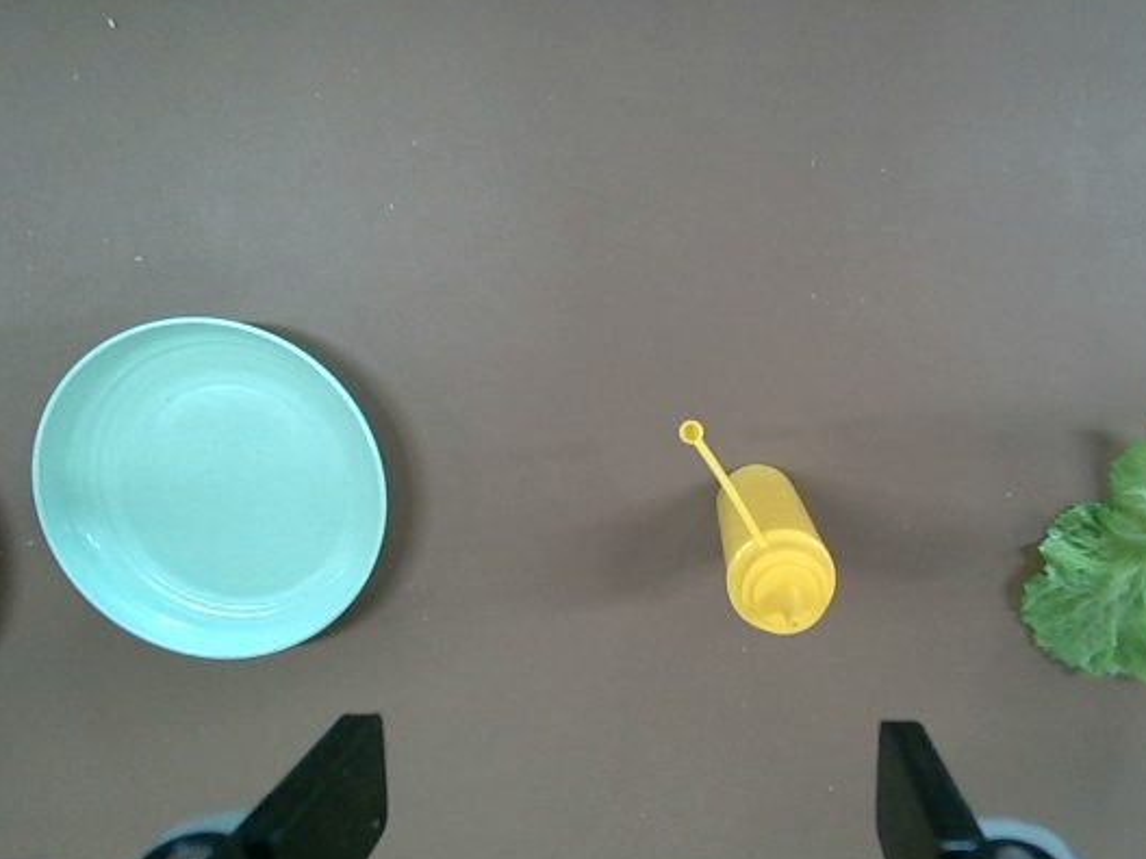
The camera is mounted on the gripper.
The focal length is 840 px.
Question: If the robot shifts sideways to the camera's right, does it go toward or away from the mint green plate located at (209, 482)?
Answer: Away from.

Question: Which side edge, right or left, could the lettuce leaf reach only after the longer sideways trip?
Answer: Left.

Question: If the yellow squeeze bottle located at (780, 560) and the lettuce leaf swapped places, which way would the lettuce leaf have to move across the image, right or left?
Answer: Left.

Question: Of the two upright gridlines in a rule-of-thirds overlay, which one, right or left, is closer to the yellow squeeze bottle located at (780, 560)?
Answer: Right.

